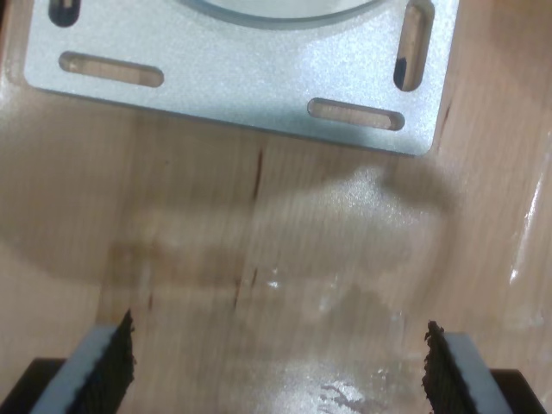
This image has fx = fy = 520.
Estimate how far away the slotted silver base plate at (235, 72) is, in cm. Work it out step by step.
True span: about 13.0 cm
Edges: (26, 77), (444, 77)
Apparent span = 444 - 26 = 418 px
Distance from the camera = focal length * true span / apparent span = 520 * 13.0 / 418 = 16.2 cm
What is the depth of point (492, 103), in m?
0.177
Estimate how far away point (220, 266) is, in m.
0.175
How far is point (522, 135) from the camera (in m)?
0.179
